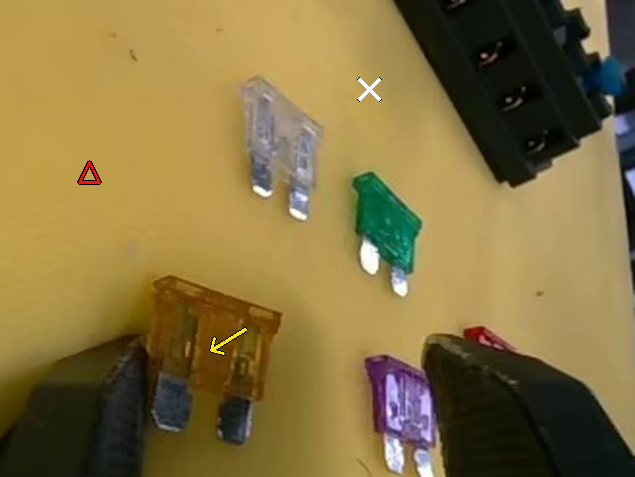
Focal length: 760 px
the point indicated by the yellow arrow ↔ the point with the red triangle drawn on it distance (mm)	27
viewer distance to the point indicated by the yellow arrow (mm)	92
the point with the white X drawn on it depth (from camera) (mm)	172
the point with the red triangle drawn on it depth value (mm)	93
